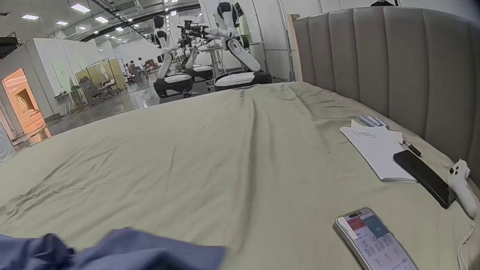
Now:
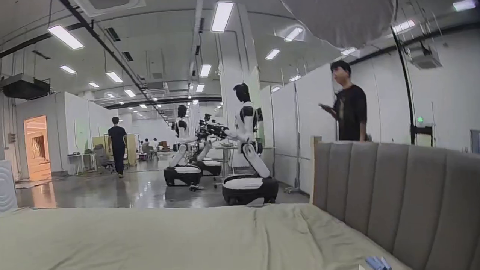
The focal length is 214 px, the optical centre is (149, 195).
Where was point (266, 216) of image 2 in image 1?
[253, 93]
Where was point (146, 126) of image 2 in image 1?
[128, 49]
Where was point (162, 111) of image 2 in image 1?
[141, 29]
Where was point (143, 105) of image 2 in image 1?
[119, 29]
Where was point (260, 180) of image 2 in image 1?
[251, 74]
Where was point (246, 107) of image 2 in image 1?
[223, 4]
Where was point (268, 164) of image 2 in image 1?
[259, 59]
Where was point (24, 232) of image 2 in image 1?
[23, 163]
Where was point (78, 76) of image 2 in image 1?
[43, 19]
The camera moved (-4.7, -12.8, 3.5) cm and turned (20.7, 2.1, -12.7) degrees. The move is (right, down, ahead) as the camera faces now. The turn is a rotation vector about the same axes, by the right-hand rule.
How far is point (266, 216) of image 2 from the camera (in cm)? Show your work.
Same point in image 1: (253, 93)
Lens distortion: too large to triangulate
Depth ≈ 88.6 cm
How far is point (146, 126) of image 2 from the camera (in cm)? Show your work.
Same point in image 1: (128, 49)
Lens distortion: too large to triangulate
Depth ≈ 802.6 cm
